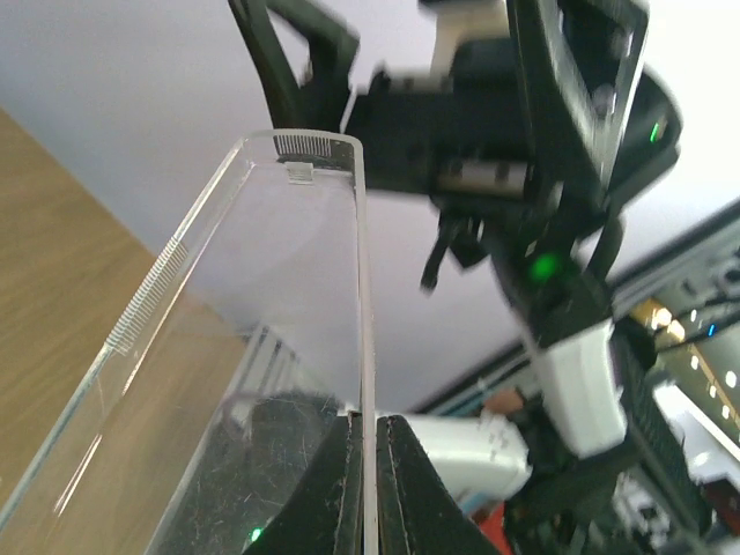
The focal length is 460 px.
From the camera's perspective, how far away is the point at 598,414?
367 mm

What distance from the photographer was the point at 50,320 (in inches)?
15.86

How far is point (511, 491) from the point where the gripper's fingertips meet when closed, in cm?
39.3

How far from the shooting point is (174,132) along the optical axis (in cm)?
57.3

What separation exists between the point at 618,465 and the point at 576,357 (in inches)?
6.97

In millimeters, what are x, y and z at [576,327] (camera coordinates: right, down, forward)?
(133, 29, 289)

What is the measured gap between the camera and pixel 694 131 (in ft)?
1.864

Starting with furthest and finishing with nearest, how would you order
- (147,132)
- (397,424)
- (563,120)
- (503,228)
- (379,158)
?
(147,132) → (503,228) → (379,158) → (563,120) → (397,424)

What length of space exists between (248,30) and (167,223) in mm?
515

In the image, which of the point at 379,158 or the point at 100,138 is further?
the point at 100,138

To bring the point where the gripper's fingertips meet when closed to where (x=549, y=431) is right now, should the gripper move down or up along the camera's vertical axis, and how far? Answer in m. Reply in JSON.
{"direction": "down", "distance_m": 0.103}

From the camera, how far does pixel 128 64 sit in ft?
1.784

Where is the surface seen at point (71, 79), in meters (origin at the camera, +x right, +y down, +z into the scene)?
(-0.364, -0.249, 0.549)

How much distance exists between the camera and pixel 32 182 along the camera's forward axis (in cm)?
48.9

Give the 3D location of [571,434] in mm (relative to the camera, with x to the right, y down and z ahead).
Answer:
(175, 131, 388)

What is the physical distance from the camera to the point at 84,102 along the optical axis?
0.559 metres

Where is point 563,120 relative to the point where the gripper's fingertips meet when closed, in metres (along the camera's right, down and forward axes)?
(0.055, -0.080, 0.034)

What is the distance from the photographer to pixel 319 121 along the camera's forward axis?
0.198 m

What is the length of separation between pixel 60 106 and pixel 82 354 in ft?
1.136

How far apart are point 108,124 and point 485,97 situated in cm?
55.2

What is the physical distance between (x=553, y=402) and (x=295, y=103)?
0.304m

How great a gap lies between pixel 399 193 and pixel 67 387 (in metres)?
0.346

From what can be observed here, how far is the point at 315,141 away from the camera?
19.4 cm

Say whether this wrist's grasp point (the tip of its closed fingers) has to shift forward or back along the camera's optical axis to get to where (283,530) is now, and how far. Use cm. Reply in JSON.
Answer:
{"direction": "back", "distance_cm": 4.1}

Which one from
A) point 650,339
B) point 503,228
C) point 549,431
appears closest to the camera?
point 503,228

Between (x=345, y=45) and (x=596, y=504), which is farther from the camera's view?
(x=596, y=504)

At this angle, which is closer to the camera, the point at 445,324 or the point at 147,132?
the point at 147,132
